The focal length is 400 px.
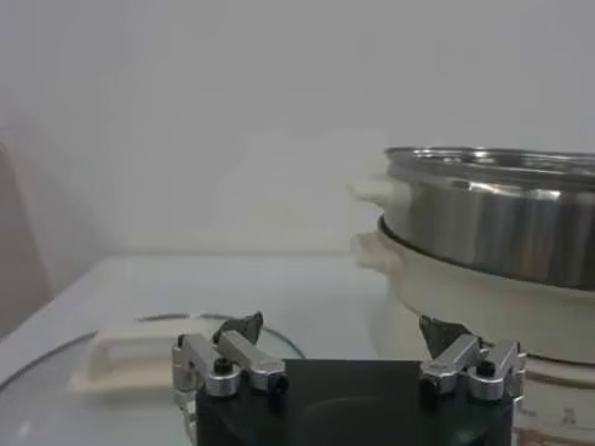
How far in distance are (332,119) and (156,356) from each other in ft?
1.516

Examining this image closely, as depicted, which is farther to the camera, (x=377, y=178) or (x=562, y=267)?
(x=377, y=178)

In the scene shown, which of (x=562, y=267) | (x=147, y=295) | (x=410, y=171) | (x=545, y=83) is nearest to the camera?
(x=562, y=267)

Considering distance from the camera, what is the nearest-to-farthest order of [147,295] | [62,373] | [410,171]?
[410,171] < [62,373] < [147,295]

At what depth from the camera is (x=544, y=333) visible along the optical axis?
0.275m

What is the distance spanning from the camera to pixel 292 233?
0.749 meters

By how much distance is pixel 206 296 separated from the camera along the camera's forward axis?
607 mm

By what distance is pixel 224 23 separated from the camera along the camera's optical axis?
645mm

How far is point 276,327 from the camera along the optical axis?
50.3 centimetres

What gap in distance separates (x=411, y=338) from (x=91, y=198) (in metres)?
0.618

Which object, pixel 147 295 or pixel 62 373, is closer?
pixel 62 373

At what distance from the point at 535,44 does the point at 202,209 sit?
659 mm

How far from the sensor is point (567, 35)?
67.9cm

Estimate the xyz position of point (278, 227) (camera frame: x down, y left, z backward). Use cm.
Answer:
(0.8, 3.4, -74.5)

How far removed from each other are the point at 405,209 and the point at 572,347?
158 millimetres

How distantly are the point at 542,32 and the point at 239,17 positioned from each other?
1.716 feet

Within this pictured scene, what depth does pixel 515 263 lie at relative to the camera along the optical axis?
273 millimetres

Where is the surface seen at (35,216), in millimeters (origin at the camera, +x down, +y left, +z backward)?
(-11, 460, -734)

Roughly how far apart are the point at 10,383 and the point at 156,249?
0.353 metres

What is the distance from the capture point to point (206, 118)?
0.687 m

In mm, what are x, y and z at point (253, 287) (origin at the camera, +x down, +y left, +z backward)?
(101, 67, -631)

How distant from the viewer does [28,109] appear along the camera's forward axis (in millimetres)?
680

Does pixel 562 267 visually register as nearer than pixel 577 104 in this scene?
Yes
